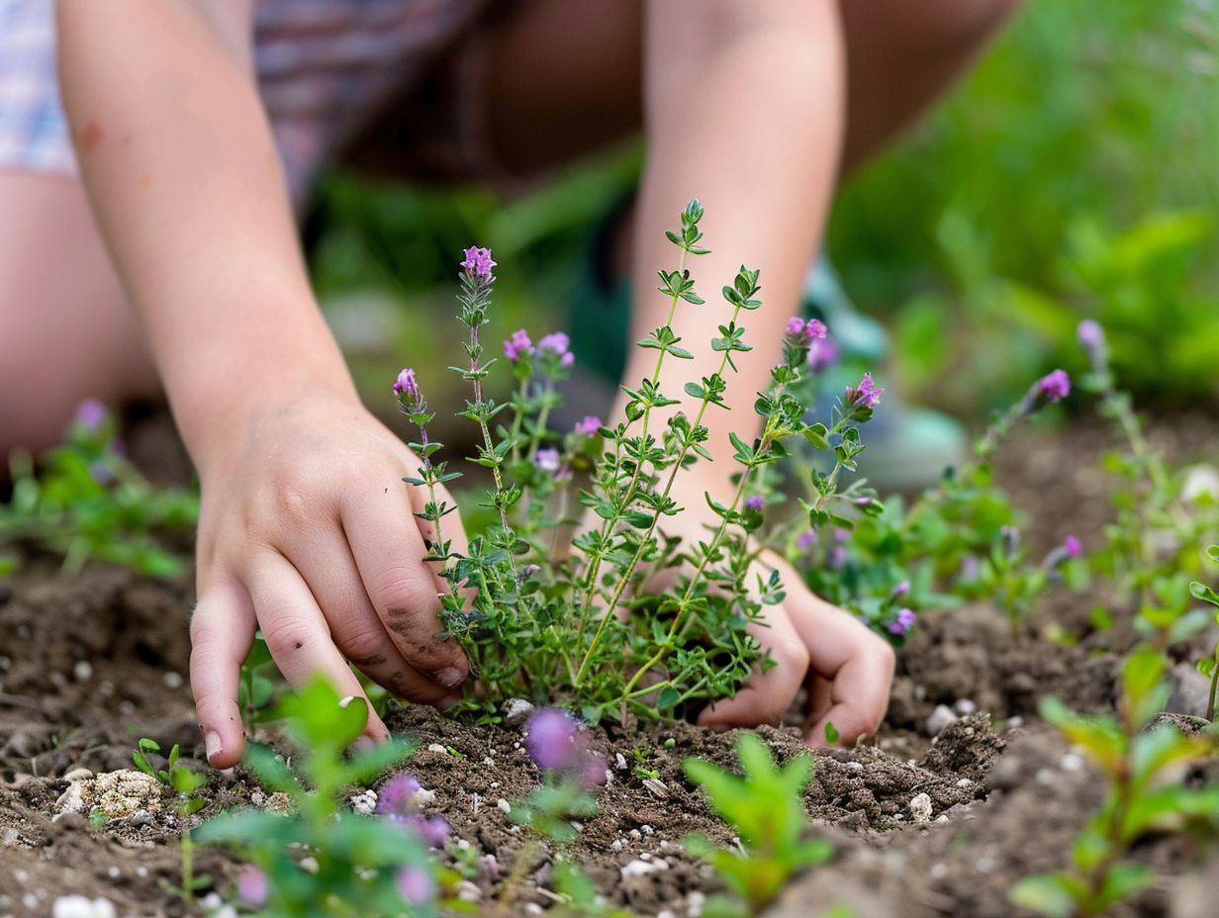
Of the green shoe at pixel (892, 422) and the young plant sprout at pixel (628, 504), the lower depth value goes to the young plant sprout.
The distance from the camera to the spot at pixel (469, 611) comes out to 0.557 m.
The estimated depth of the spot at pixel (685, 73) from the camera is 0.756 m.
The green shoe at pixel (892, 422) and the young plant sprout at pixel (628, 504) are 0.446 m apart.
The spot at pixel (469, 611) lies at a distance from the spot at pixel (685, 73) of about 0.283 m.
The spot at pixel (792, 15) sits 0.732 m from the camera.
The spot at pixel (792, 15) and the spot at pixel (216, 116) sit about 0.217 m from each other.
